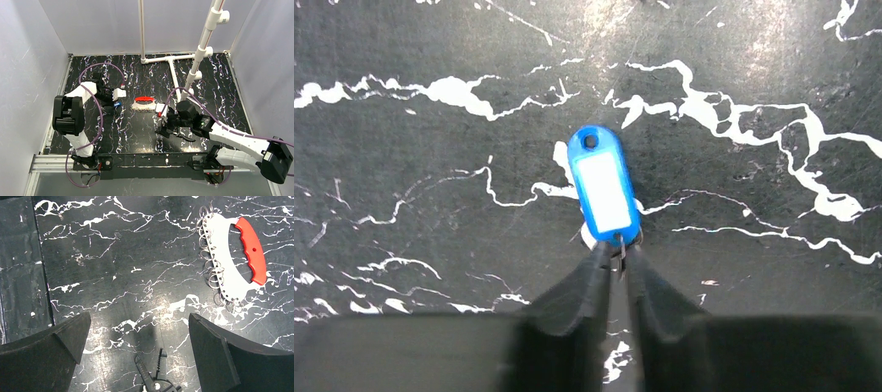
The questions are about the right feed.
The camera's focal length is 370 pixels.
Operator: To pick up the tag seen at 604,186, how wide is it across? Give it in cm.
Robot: 2.1 cm
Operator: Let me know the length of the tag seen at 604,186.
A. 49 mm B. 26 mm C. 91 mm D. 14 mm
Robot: A
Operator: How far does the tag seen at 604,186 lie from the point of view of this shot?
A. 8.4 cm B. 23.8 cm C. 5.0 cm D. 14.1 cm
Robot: D
